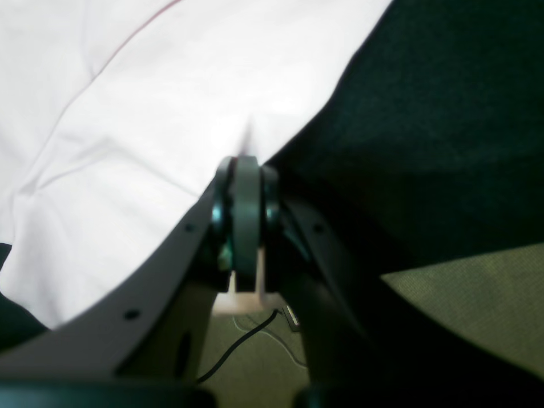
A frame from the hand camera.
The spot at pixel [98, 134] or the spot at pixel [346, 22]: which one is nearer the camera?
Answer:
The spot at pixel [346, 22].
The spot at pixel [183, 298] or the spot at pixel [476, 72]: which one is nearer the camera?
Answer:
The spot at pixel [183, 298].
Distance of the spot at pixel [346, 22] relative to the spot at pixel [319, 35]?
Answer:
Approximately 9 millimeters.
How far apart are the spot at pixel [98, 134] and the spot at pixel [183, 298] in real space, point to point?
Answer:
Approximately 107 millimeters.
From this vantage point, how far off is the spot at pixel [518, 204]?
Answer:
Approximately 102 millimeters.
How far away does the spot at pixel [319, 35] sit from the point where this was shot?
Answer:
Approximately 104 millimeters.
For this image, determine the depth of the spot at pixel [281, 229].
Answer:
Approximately 88 millimeters.
